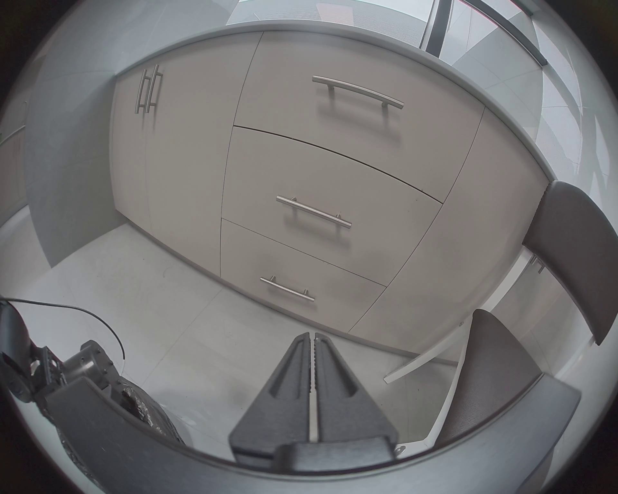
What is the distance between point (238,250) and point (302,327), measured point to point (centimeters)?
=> 37.2 cm
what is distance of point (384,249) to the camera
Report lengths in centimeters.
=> 33.4 cm
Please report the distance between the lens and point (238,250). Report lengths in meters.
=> 0.433 m
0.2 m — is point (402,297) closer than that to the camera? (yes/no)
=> No
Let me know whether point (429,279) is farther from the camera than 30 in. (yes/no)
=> No
